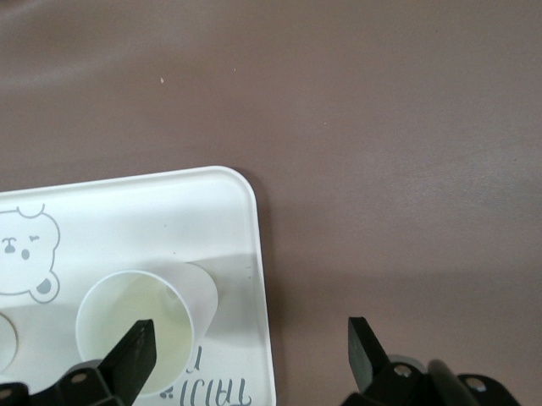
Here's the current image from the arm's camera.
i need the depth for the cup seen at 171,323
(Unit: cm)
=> The cup seen at 171,323 sits 28 centimetres from the camera.
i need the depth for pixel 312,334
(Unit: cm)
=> Pixel 312,334 sits 27 centimetres from the camera.
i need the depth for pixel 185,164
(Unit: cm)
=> Pixel 185,164 sits 28 centimetres from the camera.
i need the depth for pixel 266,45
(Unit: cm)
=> Pixel 266,45 sits 27 centimetres from the camera.
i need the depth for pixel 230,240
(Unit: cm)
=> Pixel 230,240 sits 27 centimetres from the camera.
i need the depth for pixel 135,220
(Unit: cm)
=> Pixel 135,220 sits 28 centimetres from the camera.
